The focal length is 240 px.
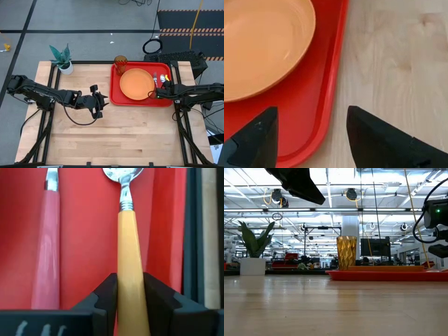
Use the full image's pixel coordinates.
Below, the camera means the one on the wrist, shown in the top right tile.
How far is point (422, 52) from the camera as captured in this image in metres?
0.351

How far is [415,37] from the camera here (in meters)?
0.365

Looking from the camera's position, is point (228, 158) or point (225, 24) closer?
point (228, 158)

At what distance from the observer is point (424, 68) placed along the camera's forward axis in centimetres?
33.7

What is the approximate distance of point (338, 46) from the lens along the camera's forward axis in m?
0.346

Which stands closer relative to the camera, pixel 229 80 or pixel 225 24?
pixel 229 80

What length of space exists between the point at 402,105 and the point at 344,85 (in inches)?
3.03

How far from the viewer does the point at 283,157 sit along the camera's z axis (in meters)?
0.284

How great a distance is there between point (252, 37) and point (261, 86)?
12.0cm

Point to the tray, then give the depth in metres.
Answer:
[327,54], 0.366 metres

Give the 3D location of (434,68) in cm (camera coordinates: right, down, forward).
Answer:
(12.3, -2.0, 33.6)

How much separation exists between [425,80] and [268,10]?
11.01 inches

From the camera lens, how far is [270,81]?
335mm

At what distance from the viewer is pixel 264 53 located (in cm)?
38.0

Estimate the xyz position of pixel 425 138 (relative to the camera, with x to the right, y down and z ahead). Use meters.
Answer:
(0.097, 0.060, 0.291)

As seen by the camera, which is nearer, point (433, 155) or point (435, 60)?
point (433, 155)

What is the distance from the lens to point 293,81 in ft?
1.143

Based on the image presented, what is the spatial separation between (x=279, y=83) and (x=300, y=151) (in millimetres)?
113
